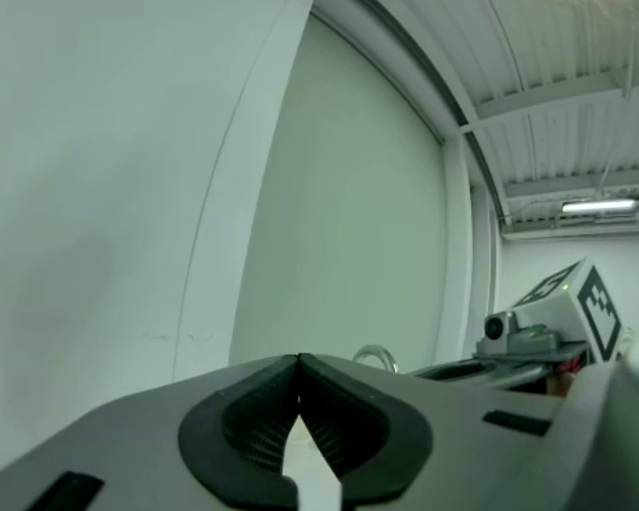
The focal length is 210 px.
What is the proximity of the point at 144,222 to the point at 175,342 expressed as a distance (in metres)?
0.19

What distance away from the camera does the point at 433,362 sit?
139.6cm

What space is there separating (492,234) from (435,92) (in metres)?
2.25

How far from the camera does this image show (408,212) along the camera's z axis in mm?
1045

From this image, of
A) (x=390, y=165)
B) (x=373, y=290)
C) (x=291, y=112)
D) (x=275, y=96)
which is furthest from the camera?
(x=390, y=165)

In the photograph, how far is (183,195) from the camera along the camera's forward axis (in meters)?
0.28

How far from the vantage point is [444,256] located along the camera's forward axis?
1.43 metres

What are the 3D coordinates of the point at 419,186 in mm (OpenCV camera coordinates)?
(594, -410, 1166)

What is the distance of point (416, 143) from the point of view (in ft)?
3.94

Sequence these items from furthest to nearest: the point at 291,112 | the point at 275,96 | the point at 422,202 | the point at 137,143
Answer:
the point at 422,202 > the point at 291,112 > the point at 275,96 > the point at 137,143

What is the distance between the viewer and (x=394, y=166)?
0.98 meters

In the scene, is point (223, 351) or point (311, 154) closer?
point (223, 351)

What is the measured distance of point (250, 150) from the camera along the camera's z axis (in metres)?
0.36

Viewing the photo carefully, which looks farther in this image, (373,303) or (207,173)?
(373,303)

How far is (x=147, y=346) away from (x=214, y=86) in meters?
0.47

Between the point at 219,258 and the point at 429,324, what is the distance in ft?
4.42

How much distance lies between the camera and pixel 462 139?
1.46 meters

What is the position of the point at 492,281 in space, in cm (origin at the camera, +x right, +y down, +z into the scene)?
(231.4, 33.3, 238.6)

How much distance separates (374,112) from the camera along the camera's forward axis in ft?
2.96

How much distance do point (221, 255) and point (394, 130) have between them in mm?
1116

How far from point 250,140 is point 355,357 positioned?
0.49m

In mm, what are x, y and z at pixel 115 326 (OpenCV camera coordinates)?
(-291, 102, 211)

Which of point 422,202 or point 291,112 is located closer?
point 291,112
